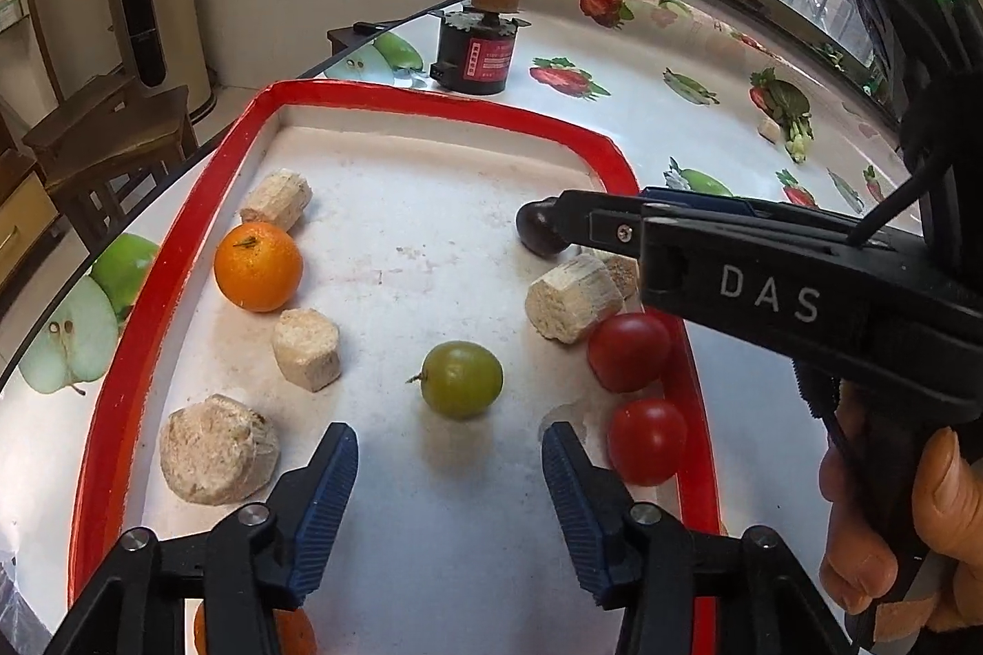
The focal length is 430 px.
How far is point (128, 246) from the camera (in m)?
0.157
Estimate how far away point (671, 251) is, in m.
0.073
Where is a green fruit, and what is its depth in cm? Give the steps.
Position in the image: (462, 380)
Edges: (423, 361), (496, 398)
Span in pixels = sqrt((496 - 423)^2 + (398 - 361)^2) = 82 px
True span: about 2.7 cm
Distance = focal length * true span / span in pixels = 430 * 2.7 / 82 = 14.2 cm
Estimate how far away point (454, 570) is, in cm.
12.2
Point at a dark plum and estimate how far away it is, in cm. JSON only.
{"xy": [536, 229], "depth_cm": 18.5}
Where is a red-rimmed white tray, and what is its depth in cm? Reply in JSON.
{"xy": [193, 229], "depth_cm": 15.0}
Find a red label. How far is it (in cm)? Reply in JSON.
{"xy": [475, 56], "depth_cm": 26.2}
